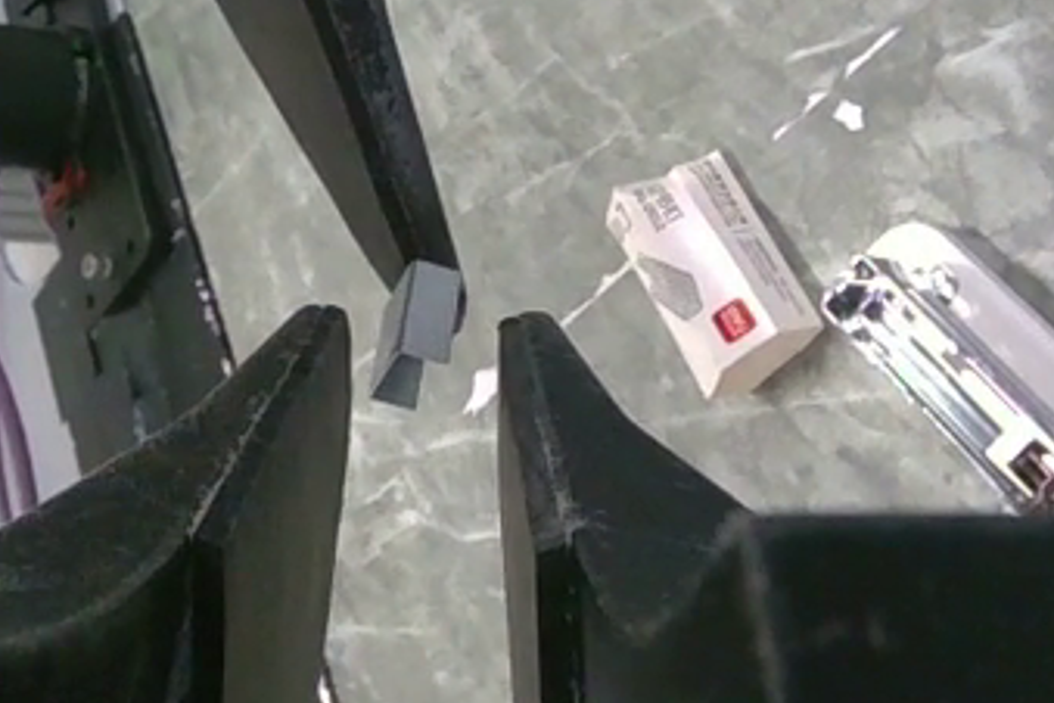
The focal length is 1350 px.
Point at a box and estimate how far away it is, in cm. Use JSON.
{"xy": [685, 219], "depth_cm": 32.4}
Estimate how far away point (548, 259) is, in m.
0.384
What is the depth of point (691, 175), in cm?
33.3
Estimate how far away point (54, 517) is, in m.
0.087
